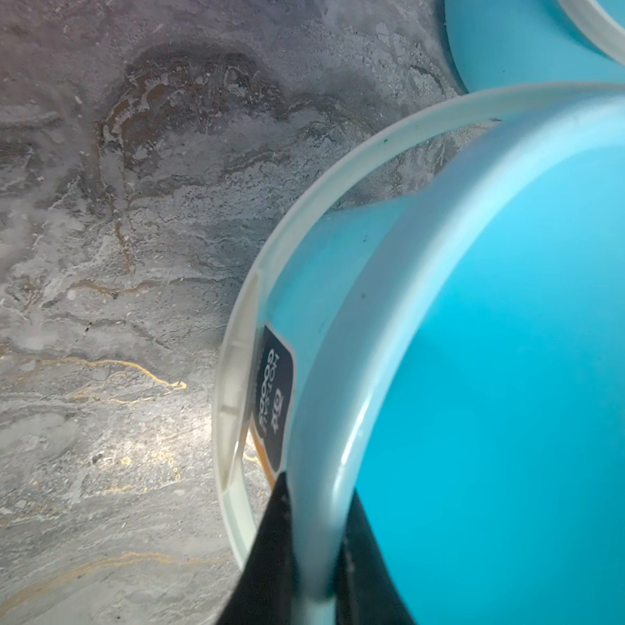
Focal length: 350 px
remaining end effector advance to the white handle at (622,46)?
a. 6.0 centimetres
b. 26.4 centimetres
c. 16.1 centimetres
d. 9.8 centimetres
c
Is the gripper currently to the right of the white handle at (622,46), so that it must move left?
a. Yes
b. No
b
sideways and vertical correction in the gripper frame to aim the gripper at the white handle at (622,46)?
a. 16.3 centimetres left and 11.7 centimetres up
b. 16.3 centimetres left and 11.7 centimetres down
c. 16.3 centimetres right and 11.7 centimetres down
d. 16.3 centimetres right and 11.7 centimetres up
d
